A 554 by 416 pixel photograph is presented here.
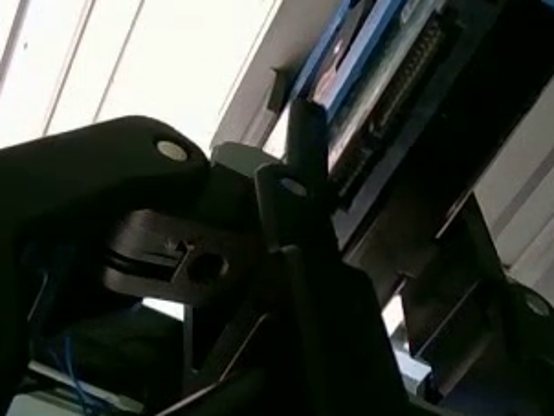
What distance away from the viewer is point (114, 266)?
0.364ft

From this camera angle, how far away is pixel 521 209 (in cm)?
28.2

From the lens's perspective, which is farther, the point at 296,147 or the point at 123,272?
the point at 296,147

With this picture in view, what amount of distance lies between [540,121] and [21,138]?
0.21 meters

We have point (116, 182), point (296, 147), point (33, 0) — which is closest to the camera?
point (116, 182)

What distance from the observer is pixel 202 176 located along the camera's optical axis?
4.50 inches

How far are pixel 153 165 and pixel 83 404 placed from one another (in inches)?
49.35

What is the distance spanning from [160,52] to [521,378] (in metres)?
0.21

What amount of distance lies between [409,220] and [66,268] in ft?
0.20

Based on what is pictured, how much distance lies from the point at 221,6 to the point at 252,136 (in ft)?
0.16

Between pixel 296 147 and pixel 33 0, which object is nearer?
pixel 296 147

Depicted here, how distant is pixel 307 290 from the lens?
0.09 m

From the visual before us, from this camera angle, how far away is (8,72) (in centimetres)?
29.0

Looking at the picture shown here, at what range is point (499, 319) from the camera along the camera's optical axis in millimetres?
113

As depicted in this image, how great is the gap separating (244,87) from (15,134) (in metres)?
0.10

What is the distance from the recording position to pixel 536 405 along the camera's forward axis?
0.09 m

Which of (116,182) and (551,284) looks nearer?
(116,182)

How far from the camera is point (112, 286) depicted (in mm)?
112

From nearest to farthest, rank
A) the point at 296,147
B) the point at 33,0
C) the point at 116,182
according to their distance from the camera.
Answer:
the point at 116,182
the point at 296,147
the point at 33,0

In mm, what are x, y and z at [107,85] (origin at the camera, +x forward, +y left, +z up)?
(289, 66, 48)

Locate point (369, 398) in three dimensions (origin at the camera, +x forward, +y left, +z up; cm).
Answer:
(7.8, -1.0, -2.1)

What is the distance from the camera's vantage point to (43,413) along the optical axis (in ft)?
4.35

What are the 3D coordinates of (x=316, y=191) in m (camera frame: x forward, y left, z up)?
(0.121, -0.007, 0.003)
